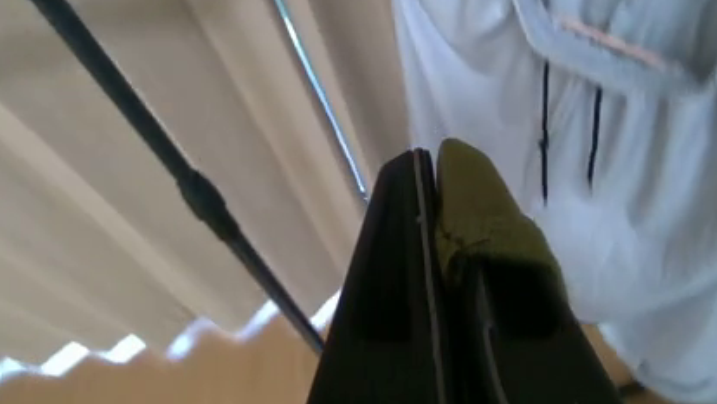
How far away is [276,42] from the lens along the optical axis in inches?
29.42

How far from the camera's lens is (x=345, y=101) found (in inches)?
32.97

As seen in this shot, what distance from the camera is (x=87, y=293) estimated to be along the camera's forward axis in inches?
46.84

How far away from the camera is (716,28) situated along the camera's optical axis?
36.8 cm

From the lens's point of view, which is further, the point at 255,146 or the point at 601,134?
the point at 255,146

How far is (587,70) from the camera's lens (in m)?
0.418

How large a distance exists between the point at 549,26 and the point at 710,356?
0.497m

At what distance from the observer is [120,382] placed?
4.709 feet

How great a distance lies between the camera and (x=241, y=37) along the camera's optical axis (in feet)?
2.488

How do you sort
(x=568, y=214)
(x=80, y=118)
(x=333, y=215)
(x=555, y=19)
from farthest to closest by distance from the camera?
(x=333, y=215) > (x=80, y=118) > (x=568, y=214) > (x=555, y=19)

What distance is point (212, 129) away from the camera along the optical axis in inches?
34.16

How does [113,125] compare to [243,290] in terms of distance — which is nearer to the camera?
[113,125]

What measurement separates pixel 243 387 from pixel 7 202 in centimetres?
64.9

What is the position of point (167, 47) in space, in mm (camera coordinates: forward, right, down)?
(748, -248, -202)

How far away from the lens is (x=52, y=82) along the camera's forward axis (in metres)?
0.767

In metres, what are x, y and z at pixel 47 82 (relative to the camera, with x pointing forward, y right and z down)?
(0.765, -0.409, -0.158)

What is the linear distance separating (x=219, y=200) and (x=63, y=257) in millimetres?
676

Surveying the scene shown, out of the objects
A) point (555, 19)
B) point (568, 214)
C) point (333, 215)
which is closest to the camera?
point (555, 19)

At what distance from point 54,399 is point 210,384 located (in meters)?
0.429

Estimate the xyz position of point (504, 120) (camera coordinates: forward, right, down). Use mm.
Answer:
(632, 167, -92)

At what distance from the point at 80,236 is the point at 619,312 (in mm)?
926

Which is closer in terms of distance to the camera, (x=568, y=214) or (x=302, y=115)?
(x=568, y=214)

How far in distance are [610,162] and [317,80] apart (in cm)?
42.7
